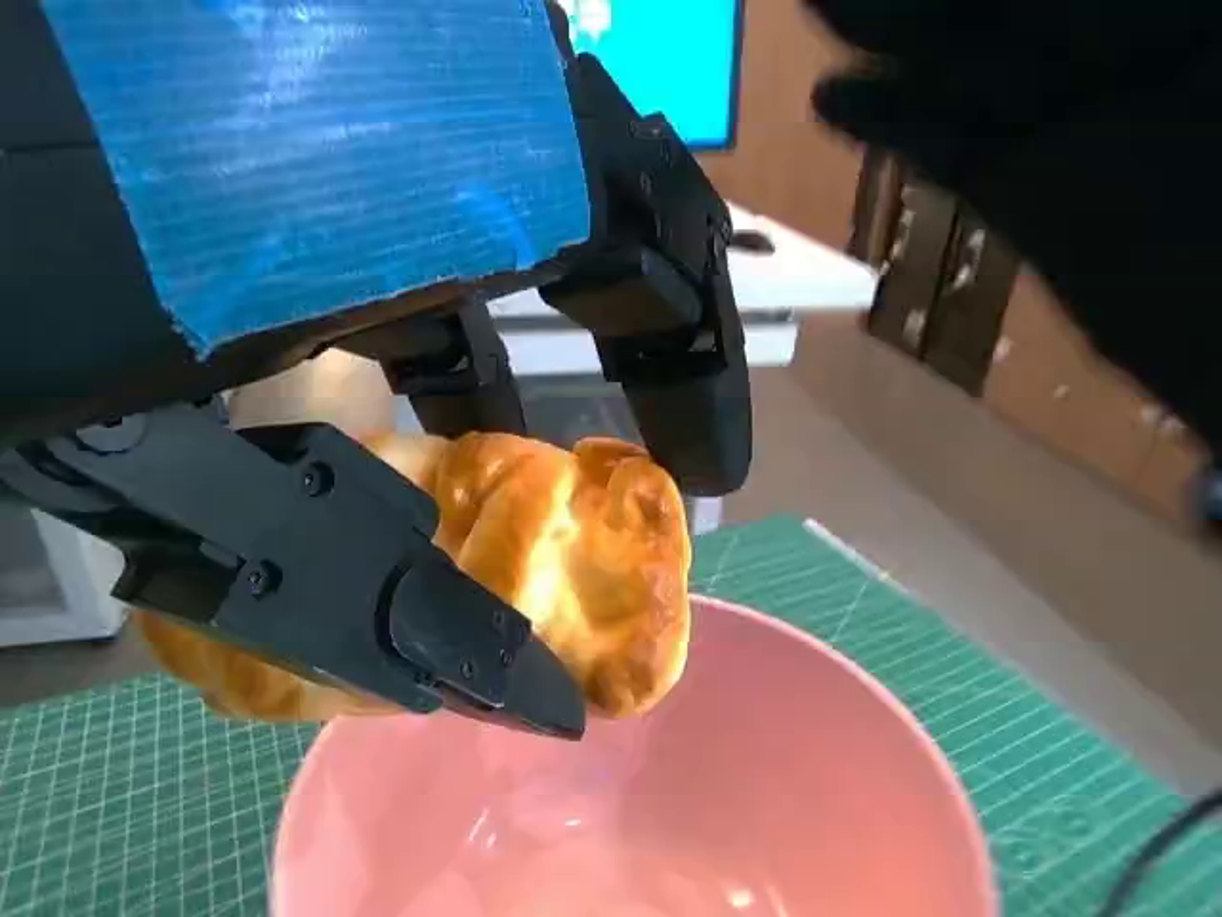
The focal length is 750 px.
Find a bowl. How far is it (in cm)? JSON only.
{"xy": [778, 791], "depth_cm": 29.3}
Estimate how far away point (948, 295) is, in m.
2.908
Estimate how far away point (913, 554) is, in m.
1.890
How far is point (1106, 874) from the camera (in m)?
0.316
